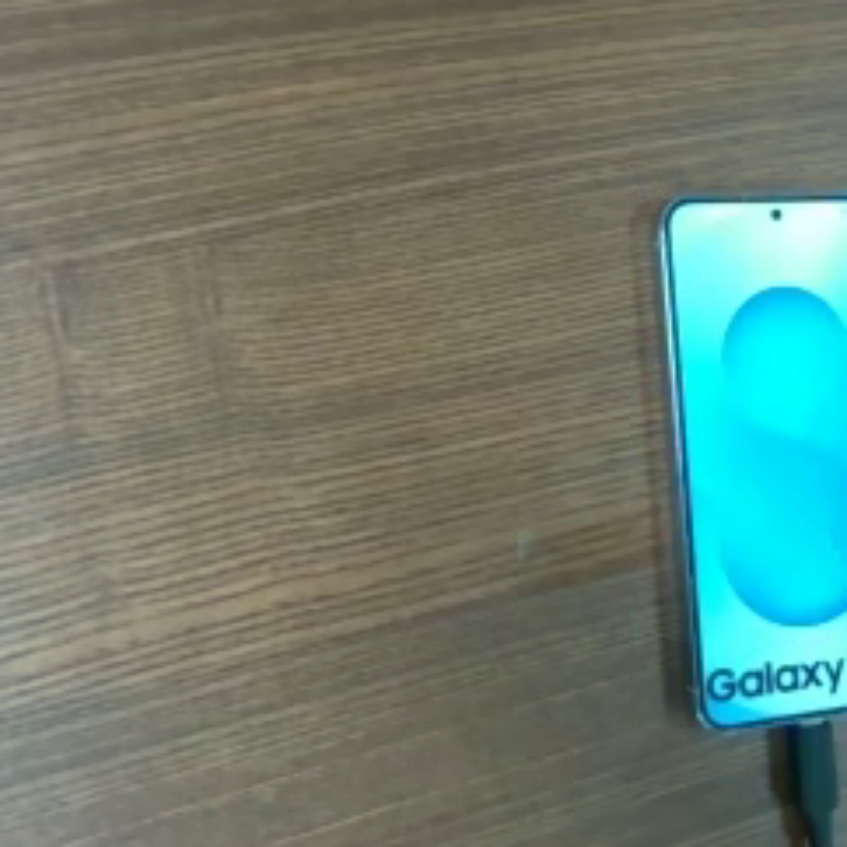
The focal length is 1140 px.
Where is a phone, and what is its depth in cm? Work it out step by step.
Position in the image: (778, 260)
Opposite edges: (773, 201), (810, 714)
Apparent span = √((810 - 773)² + (714 - 201)²) = 514 px
Physical span ≈ 14.4 cm
Depth = focal length · physical span / apparent span = 1140 · 14.4 / 514 = 31.9 cm
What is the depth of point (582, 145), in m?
0.317
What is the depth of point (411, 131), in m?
0.304
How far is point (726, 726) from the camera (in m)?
0.306
